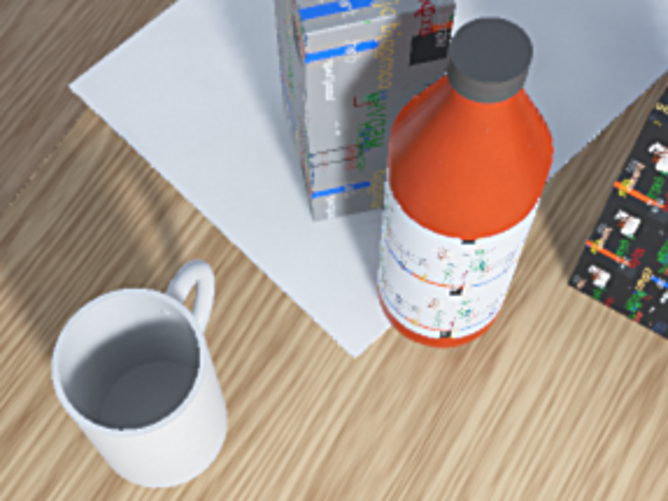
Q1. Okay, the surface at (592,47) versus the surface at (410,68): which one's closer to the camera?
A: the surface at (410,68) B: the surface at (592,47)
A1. A: the surface at (410,68)

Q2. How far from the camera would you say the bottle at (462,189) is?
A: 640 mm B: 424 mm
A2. B: 424 mm

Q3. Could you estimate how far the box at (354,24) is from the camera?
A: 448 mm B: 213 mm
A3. A: 448 mm

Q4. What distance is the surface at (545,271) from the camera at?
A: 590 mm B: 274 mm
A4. A: 590 mm

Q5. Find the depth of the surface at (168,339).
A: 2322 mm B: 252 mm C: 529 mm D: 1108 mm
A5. C: 529 mm

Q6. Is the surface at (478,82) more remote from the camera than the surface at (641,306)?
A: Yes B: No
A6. B: No

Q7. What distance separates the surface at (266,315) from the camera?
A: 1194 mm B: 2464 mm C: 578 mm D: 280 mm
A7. C: 578 mm

